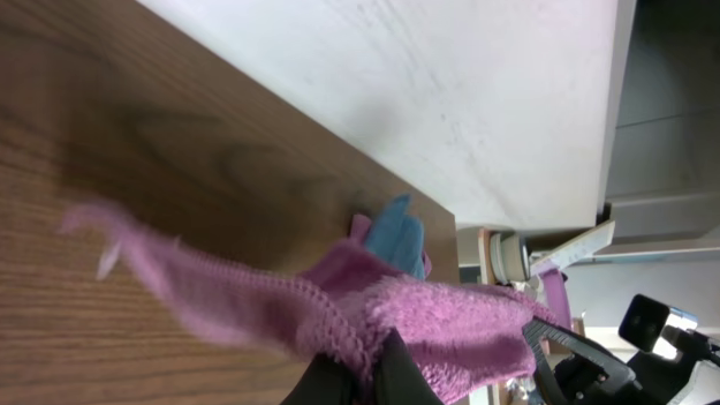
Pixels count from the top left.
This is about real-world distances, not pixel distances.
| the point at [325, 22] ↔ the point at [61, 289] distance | 13 inches |
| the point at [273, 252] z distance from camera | 16 inches |
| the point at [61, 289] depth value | 9 inches |
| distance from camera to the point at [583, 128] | 26 inches |
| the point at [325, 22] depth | 15 inches |
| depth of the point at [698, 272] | 96 inches |
